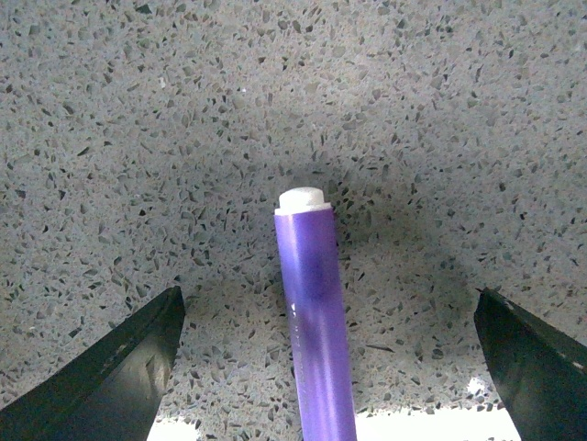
Pixel [526, 55] is at a depth of 10.3cm.
Relative to the camera, pixel [454, 47] sits at a depth of 10.3cm.
The 3D distance between pixel [221, 332] and pixel [454, 47] comes to 10.4cm.
The distance from the camera to pixel [127, 283] is 10.3cm.
